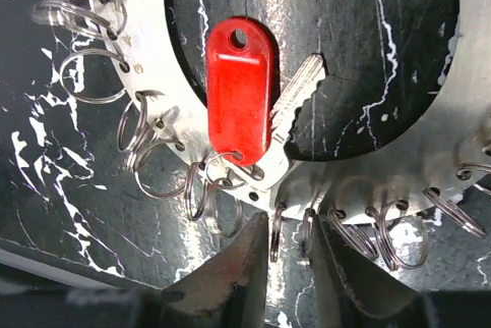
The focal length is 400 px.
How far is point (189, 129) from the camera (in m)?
0.148
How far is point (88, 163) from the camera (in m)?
0.177
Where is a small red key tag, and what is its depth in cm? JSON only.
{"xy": [240, 47], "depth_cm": 12.1}
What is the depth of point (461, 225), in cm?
13.2
